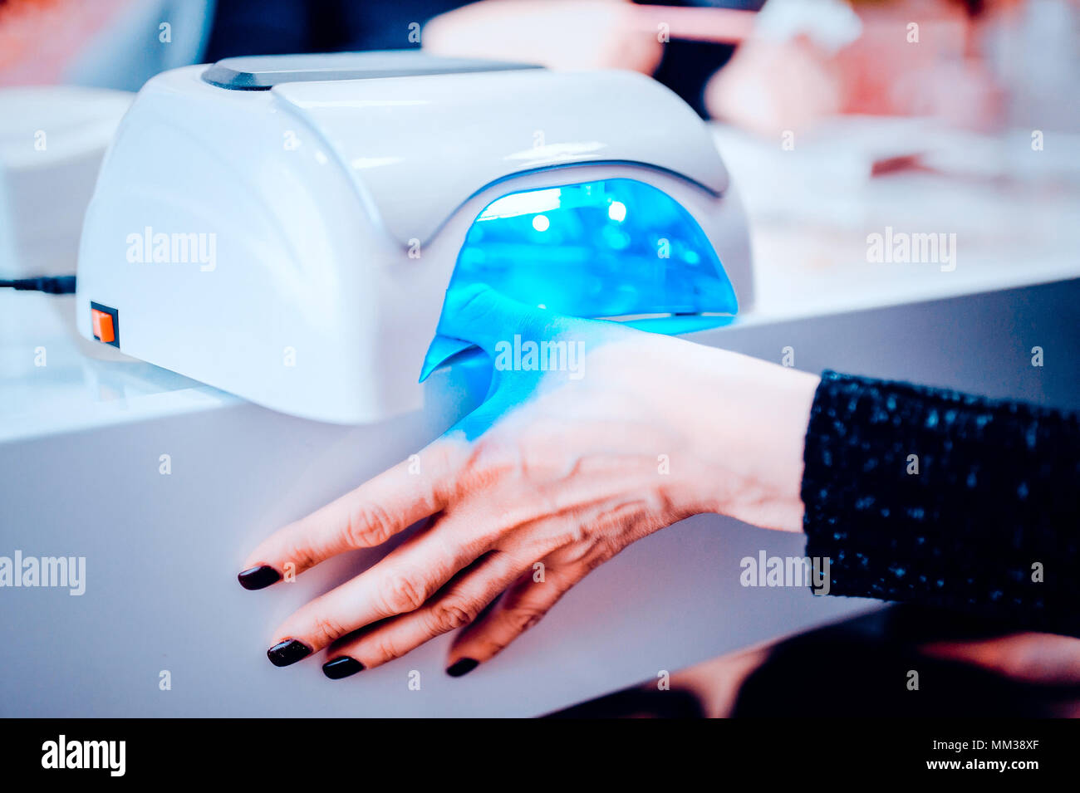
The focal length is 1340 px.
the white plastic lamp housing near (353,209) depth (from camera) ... 0.413 meters
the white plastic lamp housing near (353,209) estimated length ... 0.210 meters
